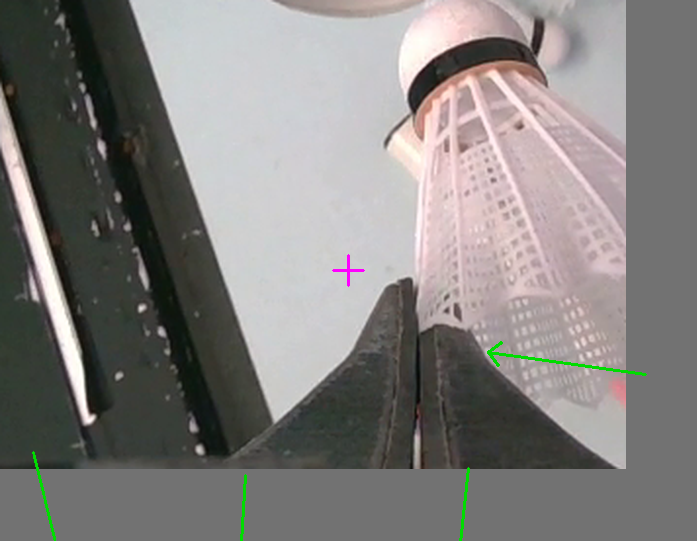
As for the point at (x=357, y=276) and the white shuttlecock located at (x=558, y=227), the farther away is the point at (x=357, y=276).
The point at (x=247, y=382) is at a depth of 47.3 cm.
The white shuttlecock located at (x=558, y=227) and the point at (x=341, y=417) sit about 6.5 cm from each other.
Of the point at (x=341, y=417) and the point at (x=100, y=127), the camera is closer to the point at (x=341, y=417).
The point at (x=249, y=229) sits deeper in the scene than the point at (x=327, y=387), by 37.8 cm.
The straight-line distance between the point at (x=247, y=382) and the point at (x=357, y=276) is 8.4 cm.
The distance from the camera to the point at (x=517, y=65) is 15.0 cm.
